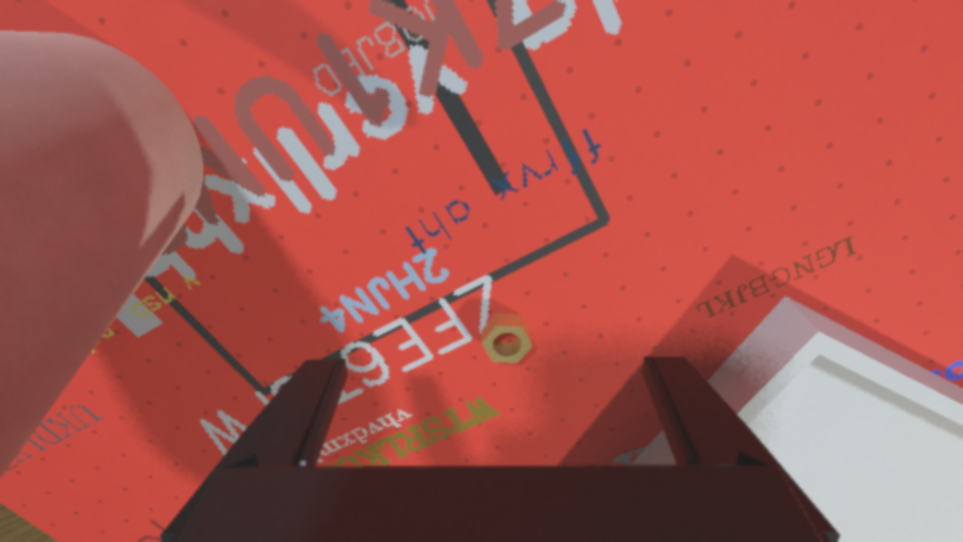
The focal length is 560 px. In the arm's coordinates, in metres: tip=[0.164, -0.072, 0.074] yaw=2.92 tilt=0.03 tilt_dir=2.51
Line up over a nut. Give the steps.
Nut: pixel (509, 348)
Going straight down, the gripper lands at: (488, 262)
Offset right in the image ≈ 0.005 m
Offset up in the image ≈ -0.028 m
Image right, in the arm's axes = (cos(yaw), sin(yaw)) = (cos(2.92), sin(2.92)) = (-0.976, 0.220)
Image up, in the arm's axes = (-sin(yaw), cos(yaw)) = (-0.220, -0.976)
Move = offset right · image right + offset up · image up = 0.005 · (-0.976, 0.220) + (-0.028) · (-0.220, -0.976) = (0.001, 0.028) m
New position = tip + move = (0.164, -0.072) + (0.001, 0.028) = (0.165, -0.044) m
Length of the move = √(0.001² + 0.028²) = 0.028 m
Already lined up (within 0.02 m)? 0.028 ≥ 0.02, so no
